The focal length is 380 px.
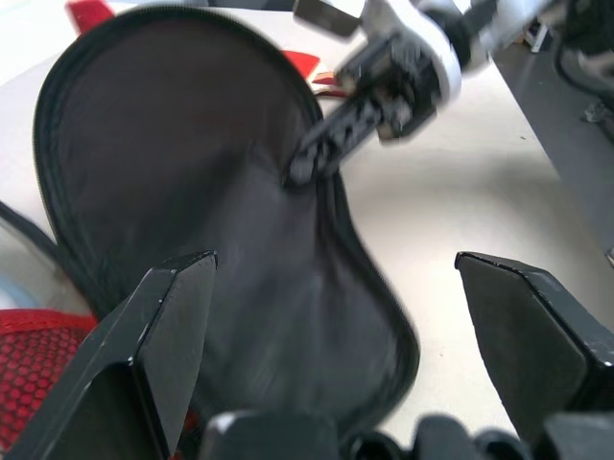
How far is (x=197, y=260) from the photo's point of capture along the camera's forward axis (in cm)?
8.8

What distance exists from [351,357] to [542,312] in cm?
14.3

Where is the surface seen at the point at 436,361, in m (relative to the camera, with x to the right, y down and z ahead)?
(0.070, 0.070, 0.199)

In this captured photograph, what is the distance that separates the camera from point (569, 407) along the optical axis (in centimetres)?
6.2

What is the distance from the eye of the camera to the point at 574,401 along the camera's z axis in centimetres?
6.1

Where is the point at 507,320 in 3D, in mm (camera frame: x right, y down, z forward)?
(43, 19, 79)

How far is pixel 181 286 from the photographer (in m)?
0.075

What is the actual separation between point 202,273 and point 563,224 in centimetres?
28.6

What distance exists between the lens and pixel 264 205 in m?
0.232

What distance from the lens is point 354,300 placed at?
0.219 metres

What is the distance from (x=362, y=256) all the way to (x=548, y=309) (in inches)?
6.78

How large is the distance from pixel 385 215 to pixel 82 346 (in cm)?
23.6

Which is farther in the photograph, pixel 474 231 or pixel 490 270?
pixel 474 231

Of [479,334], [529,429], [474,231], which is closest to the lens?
[529,429]

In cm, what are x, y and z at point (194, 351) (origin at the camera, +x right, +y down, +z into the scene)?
(-2.5, 2.7, 8.2)

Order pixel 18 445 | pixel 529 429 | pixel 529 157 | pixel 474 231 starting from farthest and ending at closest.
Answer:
pixel 529 157
pixel 474 231
pixel 529 429
pixel 18 445

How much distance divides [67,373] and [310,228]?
7.52 inches

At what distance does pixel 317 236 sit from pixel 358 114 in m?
0.079

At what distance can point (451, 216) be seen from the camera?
28.0 centimetres

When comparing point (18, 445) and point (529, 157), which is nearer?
point (18, 445)

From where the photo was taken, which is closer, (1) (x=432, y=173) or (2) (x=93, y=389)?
(2) (x=93, y=389)

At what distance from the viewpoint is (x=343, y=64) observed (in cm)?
21.9

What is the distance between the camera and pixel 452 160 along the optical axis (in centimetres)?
32.8
